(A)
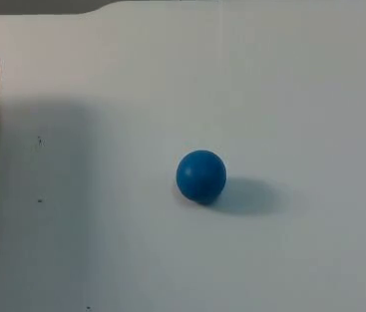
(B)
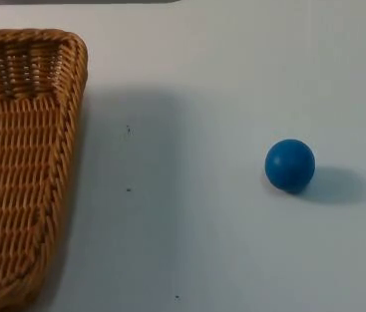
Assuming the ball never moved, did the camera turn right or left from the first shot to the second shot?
left
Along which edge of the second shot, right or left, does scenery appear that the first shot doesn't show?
left
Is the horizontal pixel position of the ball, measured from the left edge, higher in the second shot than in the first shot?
yes
